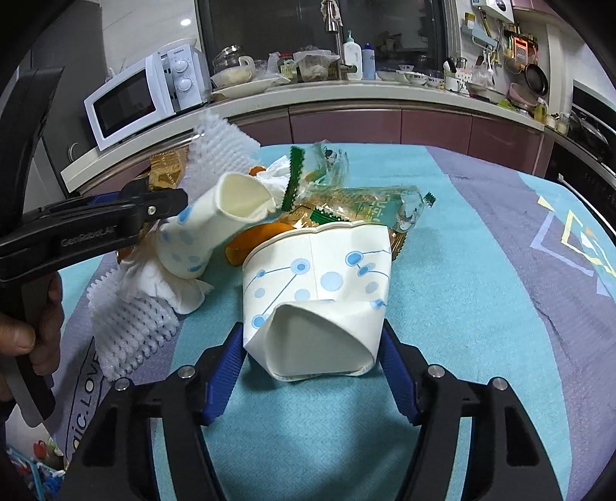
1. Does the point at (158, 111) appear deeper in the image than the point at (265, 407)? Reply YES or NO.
YES
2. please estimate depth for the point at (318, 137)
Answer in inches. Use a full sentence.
Along the camera's viewing axis, the point at (318, 137) is 22.9in out.
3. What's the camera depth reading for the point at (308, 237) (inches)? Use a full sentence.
The range from the camera to the point at (308, 237) is 4.8in.
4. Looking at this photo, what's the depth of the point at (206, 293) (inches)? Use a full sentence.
The range from the camera to the point at (206, 293) is 6.1in.
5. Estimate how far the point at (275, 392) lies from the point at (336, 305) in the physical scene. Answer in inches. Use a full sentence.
From the point at (336, 305) to the point at (275, 392) it is 2.3in.
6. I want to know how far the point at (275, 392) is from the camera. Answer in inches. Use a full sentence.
The point at (275, 392) has a depth from the camera of 4.3in.
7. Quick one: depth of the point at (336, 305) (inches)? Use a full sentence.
Relative to the camera, the point at (336, 305) sits at a depth of 3.6in.
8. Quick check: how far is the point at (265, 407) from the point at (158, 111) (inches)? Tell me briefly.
Straight-line distance, the point at (265, 407) to the point at (158, 111): 33.2in.
